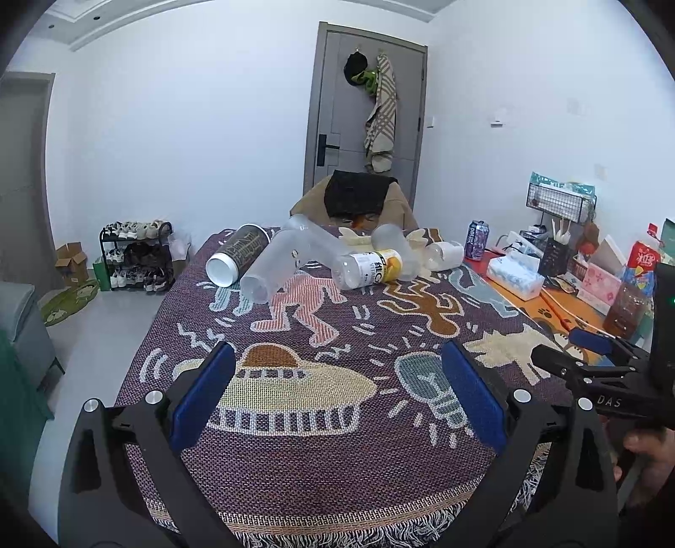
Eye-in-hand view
The 3D distance between point (155, 277) and point (414, 61) comes to 8.6 feet.
In camera coordinates, point (148, 137) has a depth of 4.4 feet.
The depth of point (202, 87) is 4.3 feet.
The distance separating point (148, 137) and point (173, 100) is roughly 1.1 feet.
The estimated distance from point (160, 168) to point (270, 74) is 3.4 feet.
The camera is separated from point (160, 168) by 4.9 feet.
The distance from the camera to point (414, 61) is 4.9 feet.
The camera is separated from point (155, 277) by 5.3 feet.
